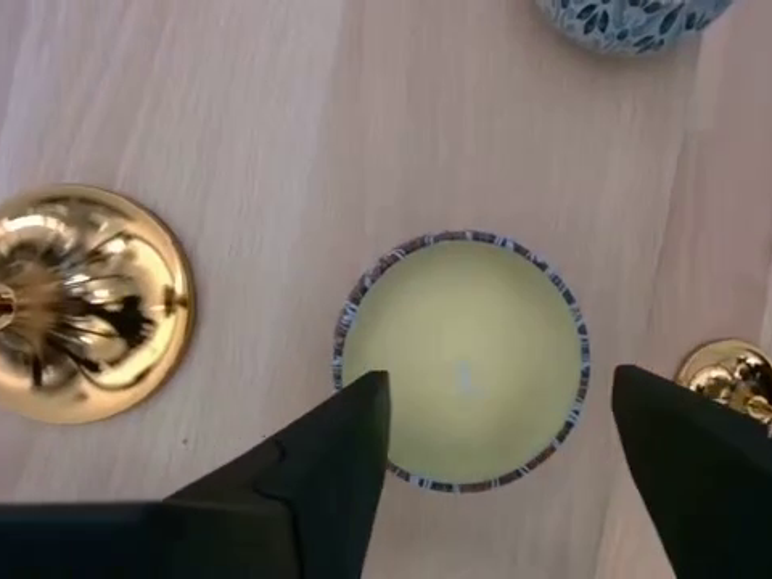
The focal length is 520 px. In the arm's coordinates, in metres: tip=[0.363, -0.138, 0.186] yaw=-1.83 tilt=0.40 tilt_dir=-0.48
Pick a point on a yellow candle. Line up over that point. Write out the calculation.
Yellow candle: pixel (462, 357)
Going straight down, the gripper lands at: (484, 376)
Error right in the image ≈ -0.005 m
Error up in the image ≈ 0.005 m
Image right, in the arm's axes = (cos(yaw), sin(yaw)) = (cos(-1.83), sin(-1.83)) = (-0.256, -0.967)
Image up, in the arm's axes = (-sin(yaw), cos(yaw)) = (0.967, -0.256)
Move = error right · image right + error up · image up = -0.005 · (-0.256, -0.967) + 0.005 · (0.967, -0.256) = (0.006, 0.004) m
New position = tip + move = (0.363, -0.138) + (0.006, 0.004) = (0.369, -0.134) m
Length of the move = √(0.006² + 0.004²) = 0.007 m
Lined up to begin with (within 0.02 m)? 0.007 < 0.02, so yes
